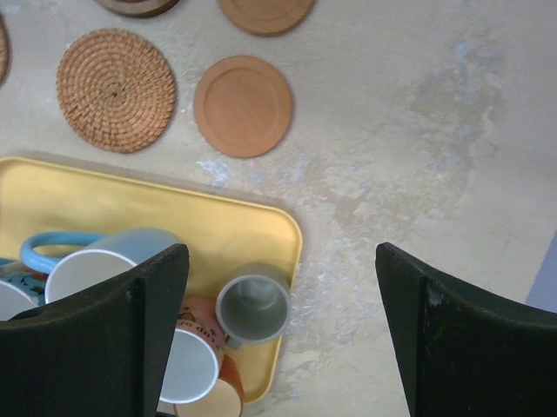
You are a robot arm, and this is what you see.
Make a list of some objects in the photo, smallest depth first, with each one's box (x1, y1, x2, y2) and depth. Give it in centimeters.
1. light blue mug: [0, 258, 47, 321], 24.2 cm
2. light blue mug: [20, 228, 178, 303], 24.6 cm
3. round brown coaster: [57, 29, 176, 153], 30.9 cm
4. round brown coaster: [194, 56, 293, 157], 31.2 cm
5. yellow tray: [0, 157, 302, 403], 34.0 cm
6. gray mug: [216, 262, 292, 348], 34.6 cm

